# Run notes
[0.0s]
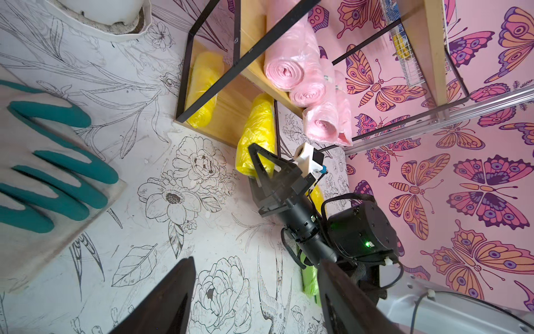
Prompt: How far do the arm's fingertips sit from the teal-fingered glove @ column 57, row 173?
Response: 222 millimeters

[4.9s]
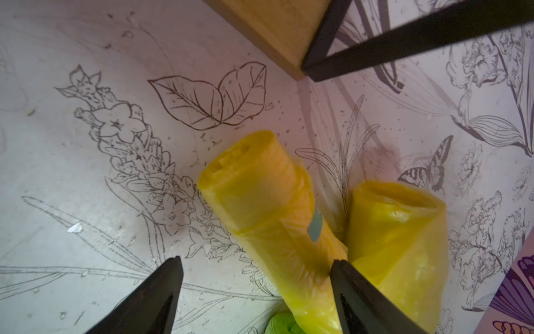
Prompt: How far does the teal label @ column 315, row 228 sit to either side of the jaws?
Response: right 28 millimeters

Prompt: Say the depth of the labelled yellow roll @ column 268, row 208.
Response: 81 millimeters

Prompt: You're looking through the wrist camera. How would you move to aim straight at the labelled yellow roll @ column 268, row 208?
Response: right 4 millimeters, then up 35 millimeters

